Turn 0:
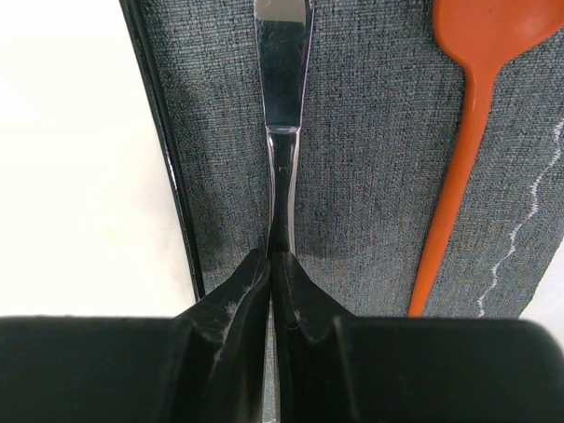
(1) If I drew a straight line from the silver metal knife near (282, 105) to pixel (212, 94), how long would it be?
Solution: 2.2 centimeters
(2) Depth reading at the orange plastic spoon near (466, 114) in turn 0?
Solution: 11.4 centimeters
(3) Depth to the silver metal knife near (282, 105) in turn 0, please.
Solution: 11.3 centimeters
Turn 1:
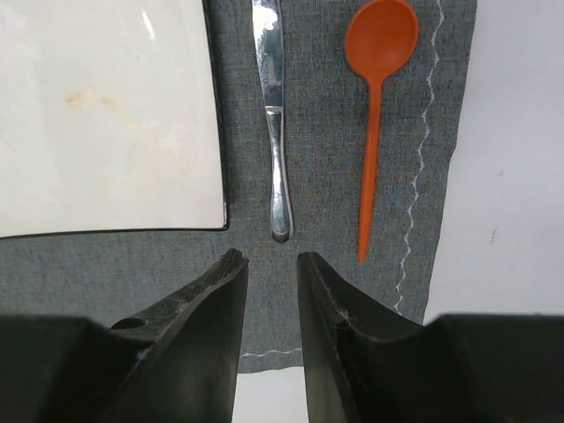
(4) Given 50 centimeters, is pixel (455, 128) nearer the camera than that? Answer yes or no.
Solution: yes
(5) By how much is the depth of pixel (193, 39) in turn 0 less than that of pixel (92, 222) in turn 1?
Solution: 14.4 centimeters
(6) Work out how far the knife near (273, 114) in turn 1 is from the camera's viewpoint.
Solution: 23.3 centimeters
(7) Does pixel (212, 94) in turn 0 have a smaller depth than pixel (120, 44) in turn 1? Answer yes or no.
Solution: yes
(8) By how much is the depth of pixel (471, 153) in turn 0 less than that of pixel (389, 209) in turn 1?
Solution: 14.1 centimeters
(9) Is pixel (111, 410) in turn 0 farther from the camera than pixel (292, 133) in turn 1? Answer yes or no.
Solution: no
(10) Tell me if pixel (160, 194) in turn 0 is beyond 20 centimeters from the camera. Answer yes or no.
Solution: no
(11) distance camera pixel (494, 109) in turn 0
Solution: 12.0 centimeters
